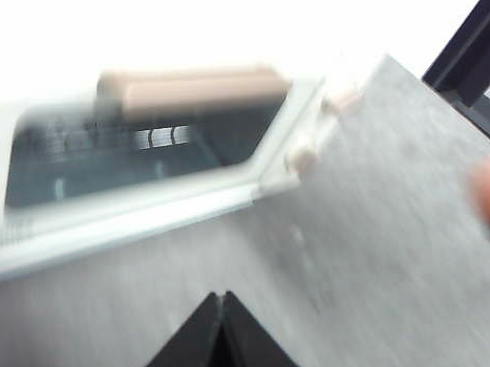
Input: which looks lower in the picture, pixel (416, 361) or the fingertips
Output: pixel (416, 361)
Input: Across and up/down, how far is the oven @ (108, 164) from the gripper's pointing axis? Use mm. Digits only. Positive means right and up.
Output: (-112, -68)
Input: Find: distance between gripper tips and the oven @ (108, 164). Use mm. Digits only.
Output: 365
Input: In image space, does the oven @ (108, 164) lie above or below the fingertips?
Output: above
